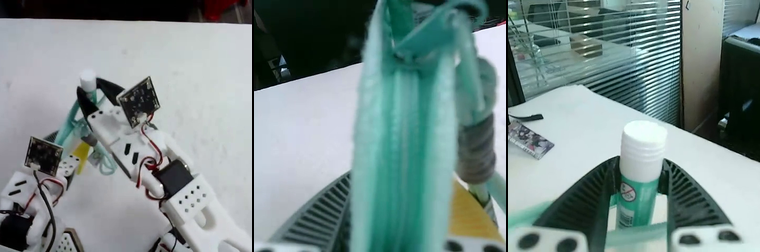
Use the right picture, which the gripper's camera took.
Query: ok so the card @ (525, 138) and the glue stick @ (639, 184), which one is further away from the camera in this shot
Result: It would be the card.
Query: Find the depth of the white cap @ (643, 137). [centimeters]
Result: Around 11.8 cm.
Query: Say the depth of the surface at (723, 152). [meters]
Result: It's about 0.471 m away.
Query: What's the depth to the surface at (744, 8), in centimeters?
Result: Estimated at 134.7 cm.
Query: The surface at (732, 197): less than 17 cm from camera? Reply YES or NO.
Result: NO
